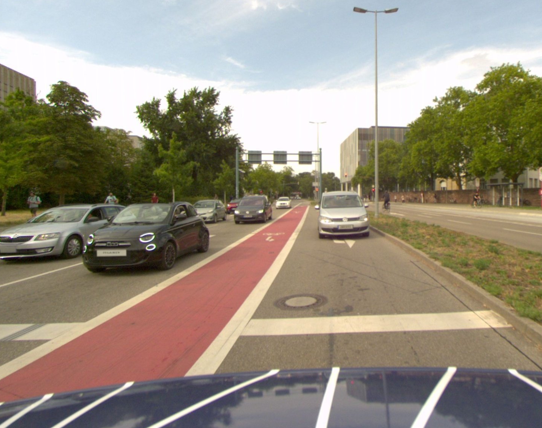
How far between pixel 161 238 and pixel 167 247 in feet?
1.16

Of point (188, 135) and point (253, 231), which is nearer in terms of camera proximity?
point (253, 231)

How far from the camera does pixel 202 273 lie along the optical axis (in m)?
8.22

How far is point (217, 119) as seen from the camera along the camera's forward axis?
170 feet

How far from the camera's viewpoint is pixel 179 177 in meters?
24.8

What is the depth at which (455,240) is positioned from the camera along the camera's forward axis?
30.5ft

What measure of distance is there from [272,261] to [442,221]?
12779 millimetres

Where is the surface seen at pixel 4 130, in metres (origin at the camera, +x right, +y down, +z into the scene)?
(-8.14, -2.69, 12.60)

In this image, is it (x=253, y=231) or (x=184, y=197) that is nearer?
(x=253, y=231)

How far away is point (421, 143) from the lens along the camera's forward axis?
45954 millimetres

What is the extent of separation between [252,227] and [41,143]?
2120 cm

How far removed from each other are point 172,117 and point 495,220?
1867 inches

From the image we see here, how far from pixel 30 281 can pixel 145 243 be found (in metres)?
2.73

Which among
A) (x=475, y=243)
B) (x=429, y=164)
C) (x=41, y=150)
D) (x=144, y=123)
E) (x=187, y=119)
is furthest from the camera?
(x=144, y=123)

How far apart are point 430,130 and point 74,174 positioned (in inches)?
1697

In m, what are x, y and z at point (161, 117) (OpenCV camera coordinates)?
(-15.40, -14.36, 54.46)

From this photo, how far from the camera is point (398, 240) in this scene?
10279mm

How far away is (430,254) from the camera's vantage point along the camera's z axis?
746 centimetres

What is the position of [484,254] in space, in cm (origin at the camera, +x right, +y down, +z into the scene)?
(479, 94, 696)

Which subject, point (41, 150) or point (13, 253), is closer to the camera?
point (13, 253)

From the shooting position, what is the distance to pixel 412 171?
52.6 meters

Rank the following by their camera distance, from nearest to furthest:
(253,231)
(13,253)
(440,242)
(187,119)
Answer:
(440,242), (13,253), (253,231), (187,119)

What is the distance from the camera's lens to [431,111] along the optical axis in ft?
176
